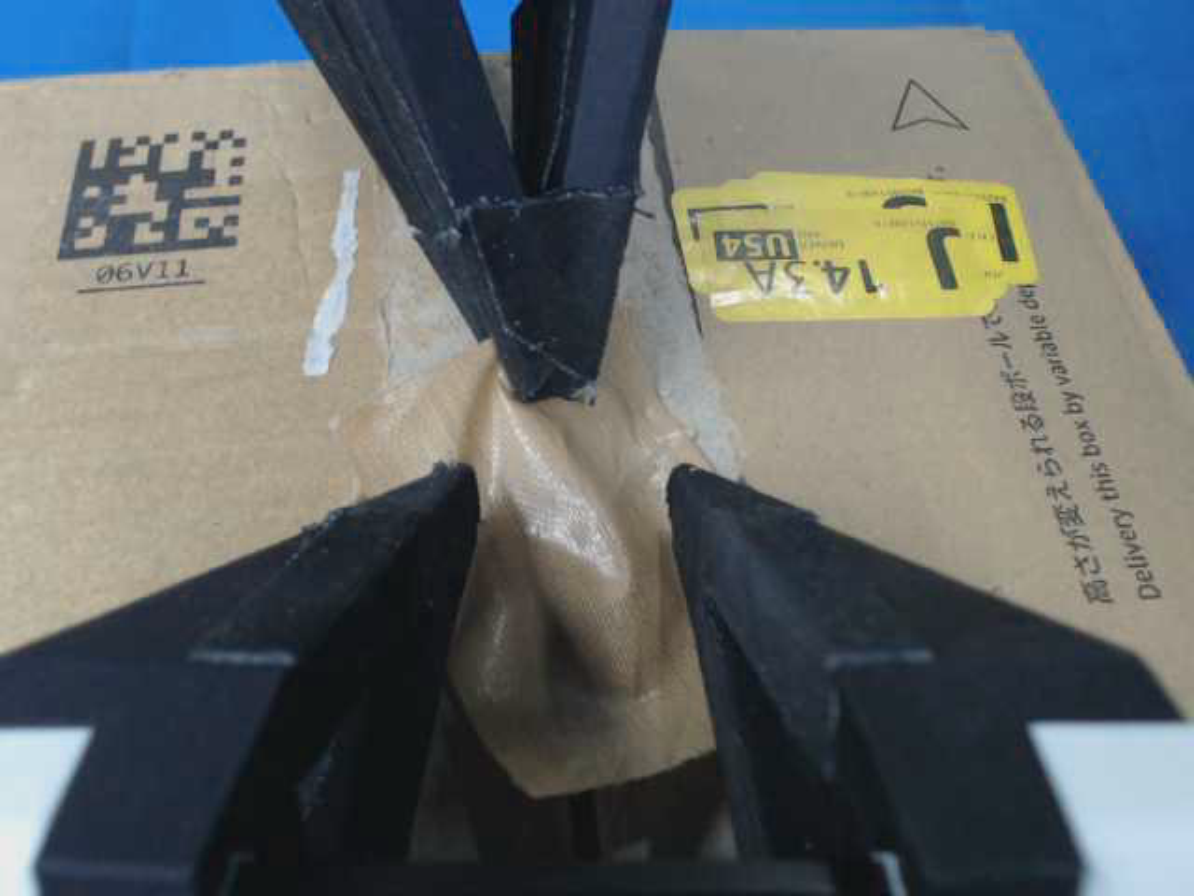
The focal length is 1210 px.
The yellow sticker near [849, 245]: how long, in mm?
Around 63 mm long.

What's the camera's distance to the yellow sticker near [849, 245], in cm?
Roughly 20.4 cm from the viewpoint.

